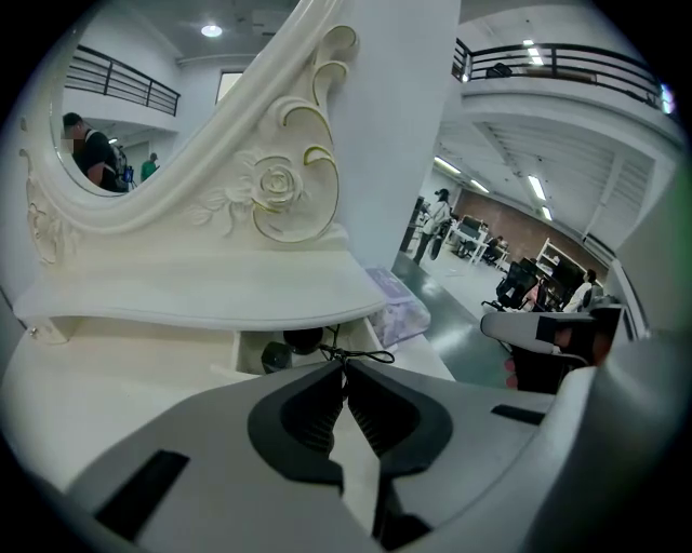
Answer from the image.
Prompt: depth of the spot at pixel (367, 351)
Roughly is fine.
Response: Roughly 18 cm from the viewpoint.

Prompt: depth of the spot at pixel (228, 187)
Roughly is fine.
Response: Roughly 16 cm from the viewpoint.

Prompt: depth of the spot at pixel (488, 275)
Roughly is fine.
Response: Roughly 354 cm from the viewpoint.

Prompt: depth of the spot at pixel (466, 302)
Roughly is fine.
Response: Roughly 225 cm from the viewpoint.

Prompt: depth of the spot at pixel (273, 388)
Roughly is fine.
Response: Roughly 7 cm from the viewpoint.

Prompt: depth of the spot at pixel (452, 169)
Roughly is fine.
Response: Roughly 338 cm from the viewpoint.

